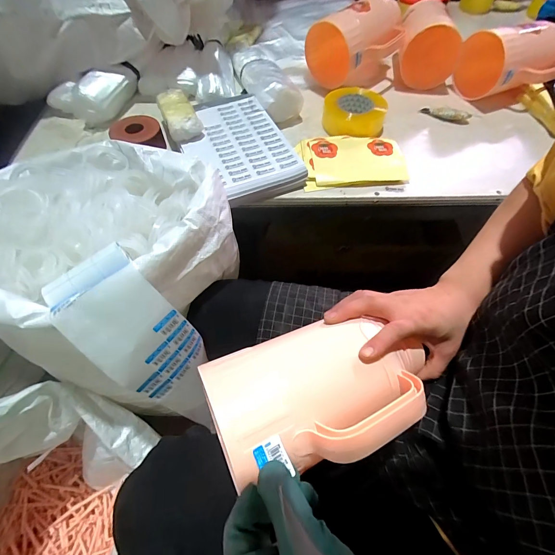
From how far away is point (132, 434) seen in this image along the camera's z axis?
0.57m

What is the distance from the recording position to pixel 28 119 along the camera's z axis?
1.05m

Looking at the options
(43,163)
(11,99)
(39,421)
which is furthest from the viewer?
(11,99)

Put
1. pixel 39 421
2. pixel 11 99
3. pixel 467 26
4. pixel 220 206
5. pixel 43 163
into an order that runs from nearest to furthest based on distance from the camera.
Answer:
pixel 220 206
pixel 43 163
pixel 39 421
pixel 11 99
pixel 467 26

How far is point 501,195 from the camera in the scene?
58.6cm

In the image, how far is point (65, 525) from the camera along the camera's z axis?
739mm

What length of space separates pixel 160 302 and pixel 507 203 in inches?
18.76

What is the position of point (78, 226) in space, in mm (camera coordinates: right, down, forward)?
(-288, -74, 434)

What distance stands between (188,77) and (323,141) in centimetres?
38.3

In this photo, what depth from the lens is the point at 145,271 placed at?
37.6 cm

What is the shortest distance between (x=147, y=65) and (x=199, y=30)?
0.739 feet

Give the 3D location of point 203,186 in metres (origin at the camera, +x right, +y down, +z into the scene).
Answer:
(-0.108, -0.133, 0.437)

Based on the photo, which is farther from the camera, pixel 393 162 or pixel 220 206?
pixel 393 162

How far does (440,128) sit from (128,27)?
0.74 meters

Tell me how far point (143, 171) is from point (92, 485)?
793mm

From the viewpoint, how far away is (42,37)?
2.059 ft

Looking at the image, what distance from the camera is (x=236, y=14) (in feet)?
2.85

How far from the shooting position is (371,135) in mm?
670

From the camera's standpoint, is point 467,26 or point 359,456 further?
point 467,26

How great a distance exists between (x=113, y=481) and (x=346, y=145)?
100.9 cm

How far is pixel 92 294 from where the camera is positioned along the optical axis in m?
0.35

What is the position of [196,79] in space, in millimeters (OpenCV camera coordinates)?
(-199, -488, 738)

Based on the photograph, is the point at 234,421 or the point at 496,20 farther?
the point at 496,20
